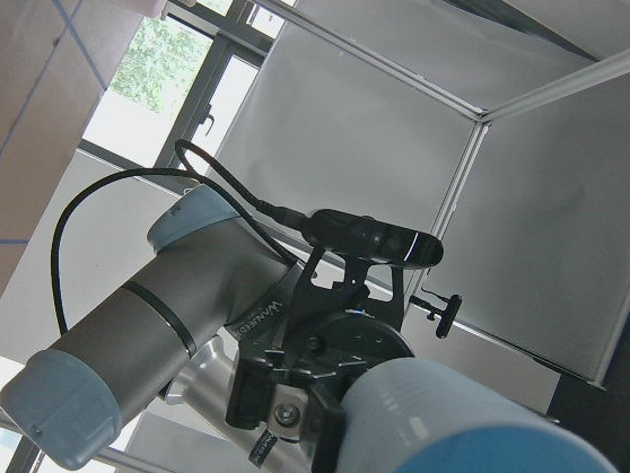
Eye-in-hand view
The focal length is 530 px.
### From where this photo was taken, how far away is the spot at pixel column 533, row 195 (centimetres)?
It's 297.5 centimetres away.

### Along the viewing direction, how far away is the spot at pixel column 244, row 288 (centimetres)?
The spot at pixel column 244, row 288 sits about 41.2 centimetres away.

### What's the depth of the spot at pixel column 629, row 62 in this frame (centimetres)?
Estimated at 97.1 centimetres.

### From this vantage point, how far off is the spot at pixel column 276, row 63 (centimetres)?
Its depth is about 264.0 centimetres.

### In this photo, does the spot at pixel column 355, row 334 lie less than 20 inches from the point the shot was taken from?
yep

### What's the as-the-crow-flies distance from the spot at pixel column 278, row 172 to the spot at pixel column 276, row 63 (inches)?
21.8 inches or so.

